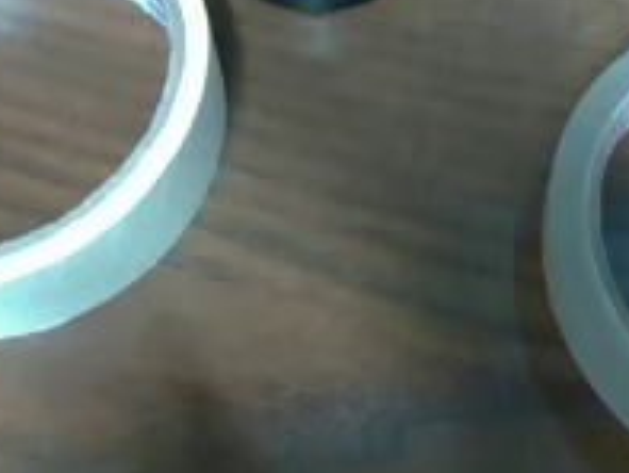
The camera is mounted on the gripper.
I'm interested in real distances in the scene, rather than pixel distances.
Straight-line distance, point (106, 305) to point (336, 298)? -> 4 centimeters
How far is it from point (272, 52) over to point (426, 260)? -> 6 centimeters
Distance from point (186, 385) to point (579, 330)? -> 7 centimeters
Distance of point (336, 298) from the lens? -> 19 centimeters
how far away is point (186, 385) from the camera in this shot -> 19 centimeters
